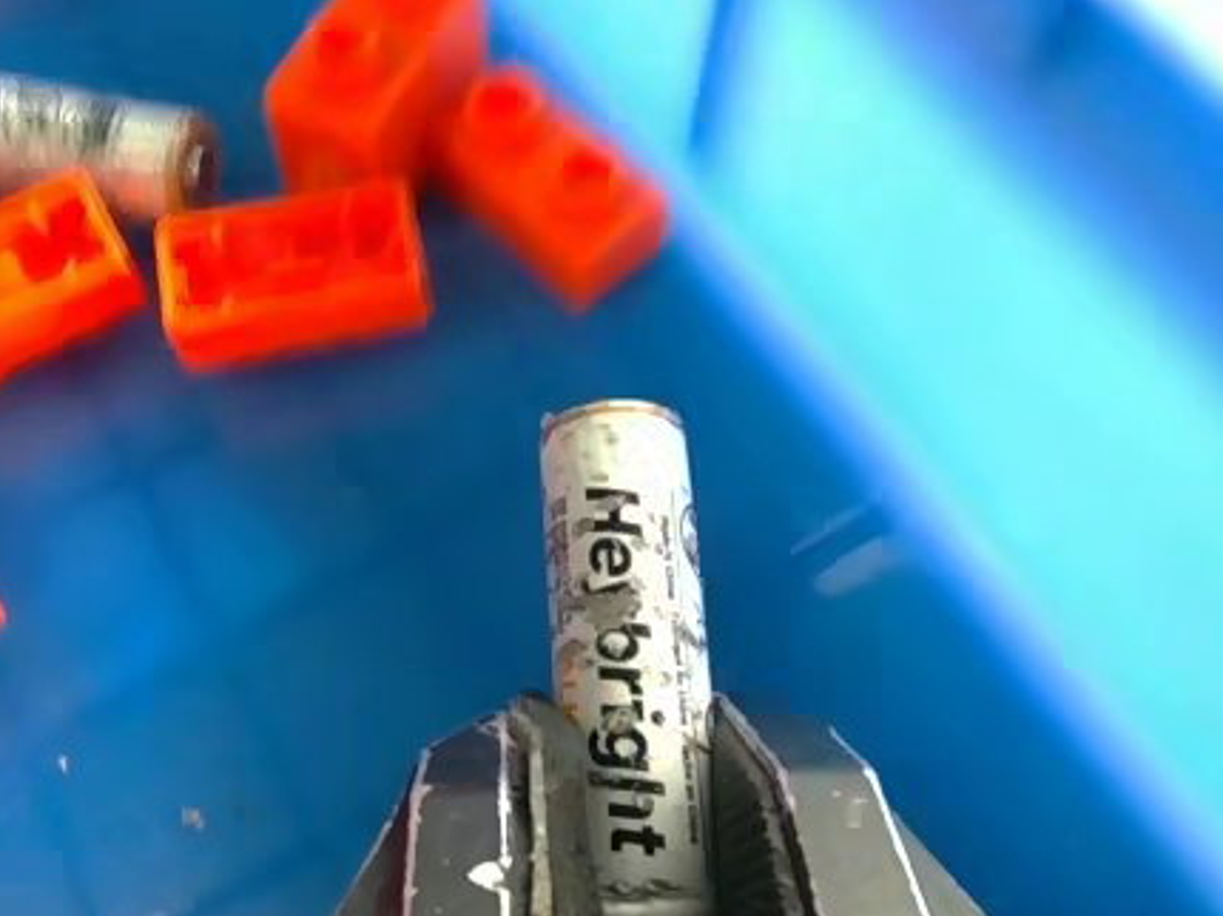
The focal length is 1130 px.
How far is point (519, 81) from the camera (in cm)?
14.6
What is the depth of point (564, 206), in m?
0.140
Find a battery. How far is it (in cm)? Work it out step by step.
Pixel: (627, 621)
Endpoints: (557, 676), (707, 663)
Span in pixels = √((707 - 557)² + (676 - 663)²) = 151 px
Real span ≈ 1.4 cm
Distance from the camera = focal length × real span / span in pixels = 1130 × 1.4 / 151 = 10.5 cm
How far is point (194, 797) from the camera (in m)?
0.132
